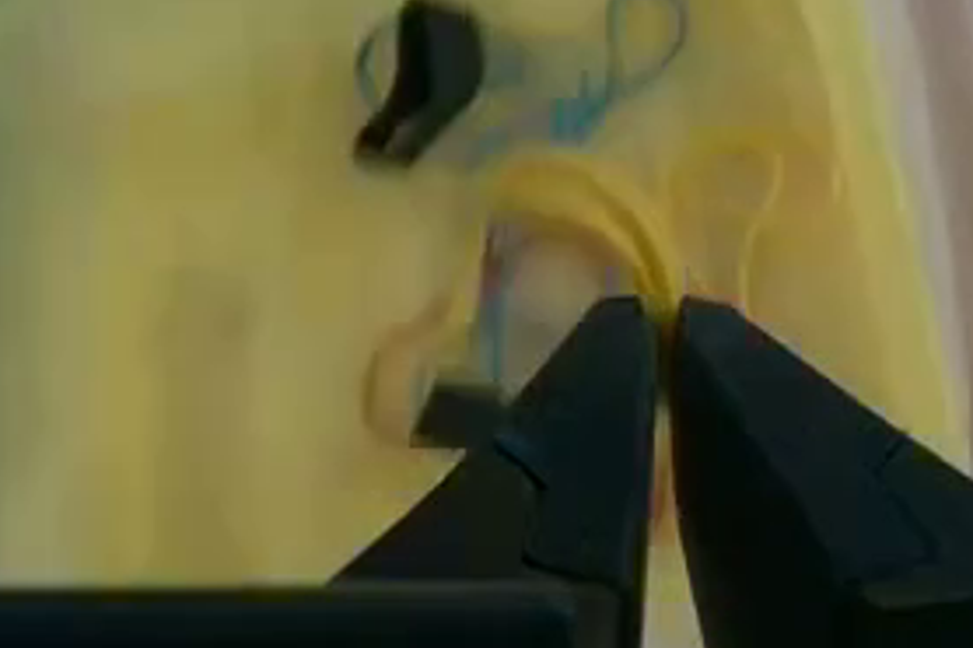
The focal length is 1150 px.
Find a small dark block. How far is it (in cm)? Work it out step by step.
Pixel: (411, 68)
Opposite edges: (401, 167), (454, 4)
Size in pixels = √((454 − 401)² + (167 − 4)²) = 171 px
True size ≈ 5.1 cm
Depth = focal length × true size ÷ size in pixels = 1150 × 5.1 ÷ 171 = 34.3 cm
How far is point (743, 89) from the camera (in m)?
0.33
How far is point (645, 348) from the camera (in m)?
0.09
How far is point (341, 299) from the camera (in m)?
0.34
